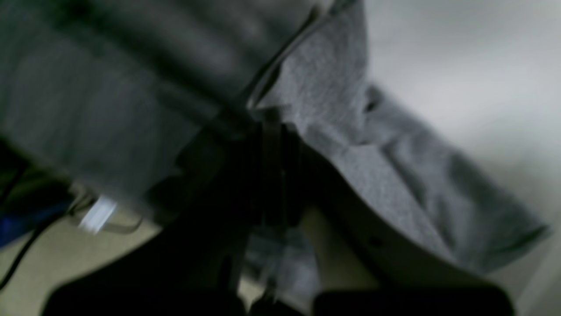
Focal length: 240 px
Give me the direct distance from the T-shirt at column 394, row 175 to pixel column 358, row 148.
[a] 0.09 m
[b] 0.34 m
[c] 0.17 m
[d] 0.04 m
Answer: [d]
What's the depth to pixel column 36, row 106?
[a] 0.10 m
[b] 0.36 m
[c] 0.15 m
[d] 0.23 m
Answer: [c]
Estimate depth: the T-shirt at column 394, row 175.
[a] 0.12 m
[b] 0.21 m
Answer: [b]
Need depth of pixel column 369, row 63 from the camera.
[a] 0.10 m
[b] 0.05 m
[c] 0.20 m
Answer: [c]
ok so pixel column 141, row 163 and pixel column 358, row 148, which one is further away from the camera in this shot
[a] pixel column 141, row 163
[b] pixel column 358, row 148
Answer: [b]
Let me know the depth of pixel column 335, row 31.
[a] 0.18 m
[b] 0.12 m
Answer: [a]
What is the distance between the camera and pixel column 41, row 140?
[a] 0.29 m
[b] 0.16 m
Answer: [b]
